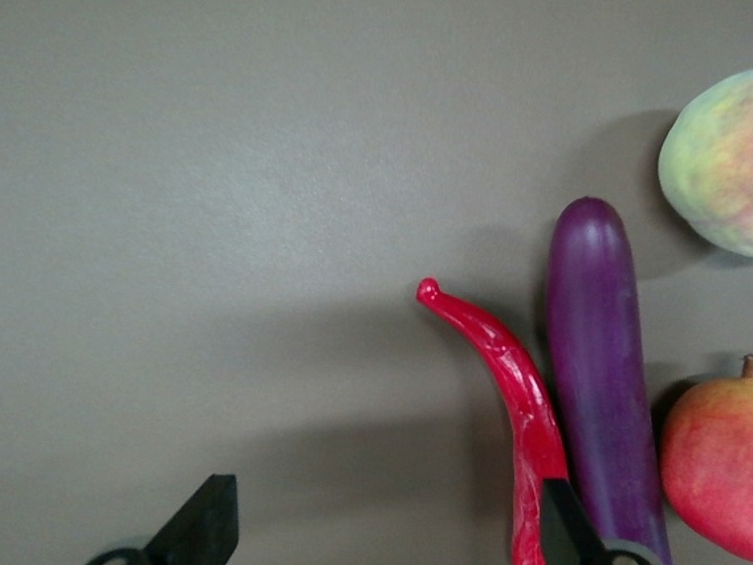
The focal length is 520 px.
If this picture were rotated 90 degrees counterclockwise, which of the purple eggplant or the red chili pepper at pixel (538, 447) would be further left?
Answer: the purple eggplant
Measuring distance in pixels from the image's bottom edge, which of the red chili pepper at pixel (538, 447) or the purple eggplant is closer?
Answer: the red chili pepper
With the picture turned half a revolution, where would the purple eggplant lie relative to the gripper, left or right?
Answer: left
If you push the purple eggplant sideways from its right side, as seen from the camera, does it move toward the gripper or away from the gripper?
Answer: toward the gripper
